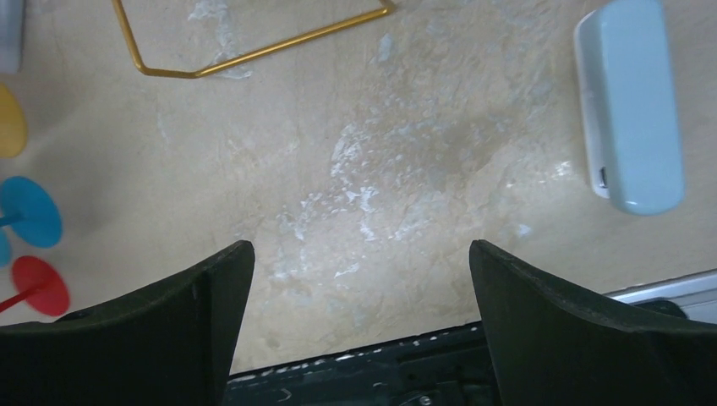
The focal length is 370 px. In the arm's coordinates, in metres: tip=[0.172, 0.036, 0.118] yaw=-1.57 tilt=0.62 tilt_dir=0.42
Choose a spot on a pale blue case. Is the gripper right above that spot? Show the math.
Pale blue case: at (630, 101)
Going straight down, the gripper lands at: (409, 177)
Offset right in the picture ≈ 0.109 m
Offset up in the picture ≈ 0.055 m
Picture right, in the arm's axes = (cos(yaw), sin(yaw)) = (cos(-1.57), sin(-1.57)) = (0.001, -1.000)
Picture up, in the arm's axes = (-sin(yaw), cos(yaw)) = (1.000, 0.001)
Move = offset right · picture right + offset up · picture up = 0.109 · (0.001, -1.000) + 0.055 · (1.000, 0.001) = (0.055, -0.109) m
Target = tip + move = (0.172, 0.036) + (0.055, -0.109) = (0.227, -0.073) m
Length of the move = √(0.055² + (-0.109)²) = 0.122 m
Lined up (within 0.02 m)? 0.122 ≥ 0.02, so no
